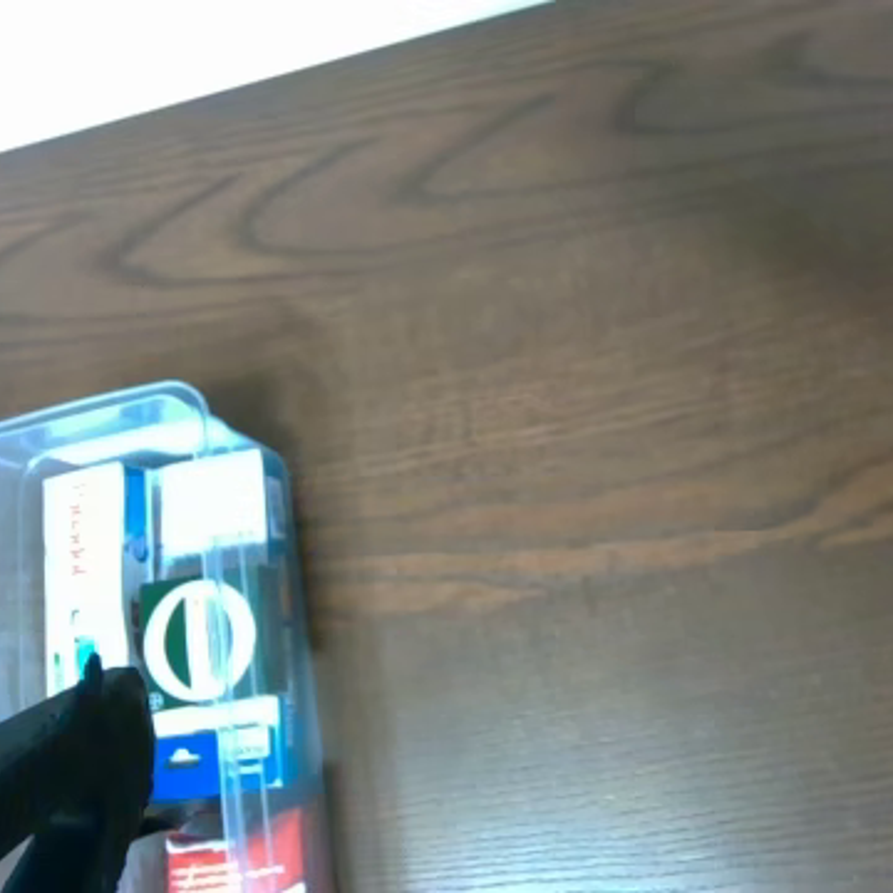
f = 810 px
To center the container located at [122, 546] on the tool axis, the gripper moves 8.4 in left and 5.5 in down.
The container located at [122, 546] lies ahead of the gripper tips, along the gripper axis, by 10.4 in.
